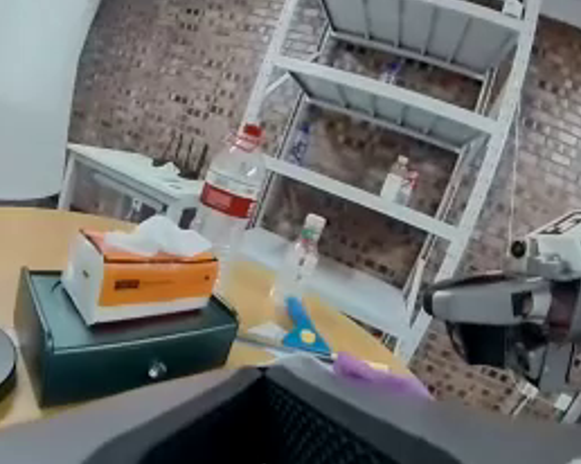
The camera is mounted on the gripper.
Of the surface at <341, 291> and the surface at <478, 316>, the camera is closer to the surface at <478, 316>.
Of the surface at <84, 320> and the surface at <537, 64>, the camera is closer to the surface at <84, 320>.
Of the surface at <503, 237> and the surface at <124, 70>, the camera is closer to the surface at <503, 237>.
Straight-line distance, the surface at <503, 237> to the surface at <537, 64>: 1.0 m.
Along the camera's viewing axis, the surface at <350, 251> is 1.9 m out.
